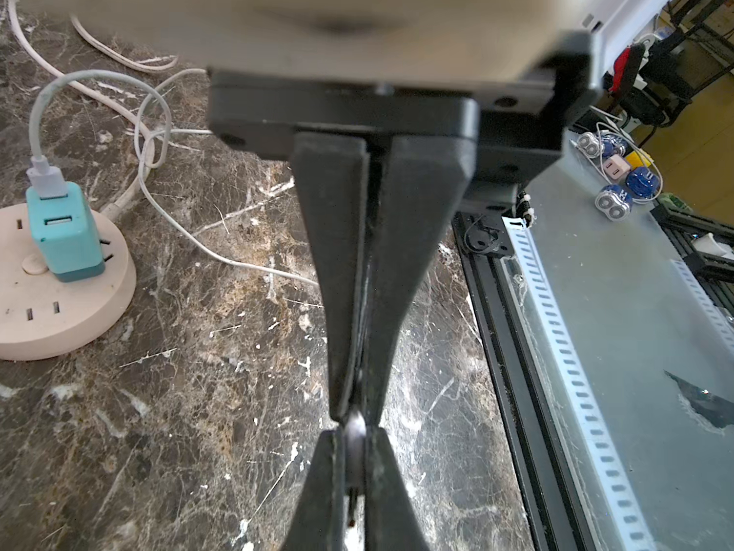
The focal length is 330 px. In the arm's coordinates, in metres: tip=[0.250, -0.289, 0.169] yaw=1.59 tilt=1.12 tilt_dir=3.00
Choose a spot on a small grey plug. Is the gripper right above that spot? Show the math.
Small grey plug: pixel (354, 439)
Where the gripper would land: (353, 442)
Offset right in the picture: about -0.001 m
Offset up in the picture: about 0.000 m
Picture right, in the arm's axes = (cos(yaw), sin(yaw)) = (cos(1.59), sin(1.59)) = (-0.019, 1.000)
Picture up, in the arm's axes = (-sin(yaw), cos(yaw)) = (-1.000, -0.019)
Move = offset right * picture right + offset up * picture up = -0.001 * (-0.019, 1.000) + 0.000 * (-1.000, -0.019) = (0.000, -0.001) m
Target = tip + move = (0.250, -0.289) + (0.000, -0.001) = (0.250, -0.290) m
Length of the move = sqrt(0.000^2 + (-0.001)^2) = 0.001 m
Lined up (within 0.02 m)? 0.001 < 0.02, so yes
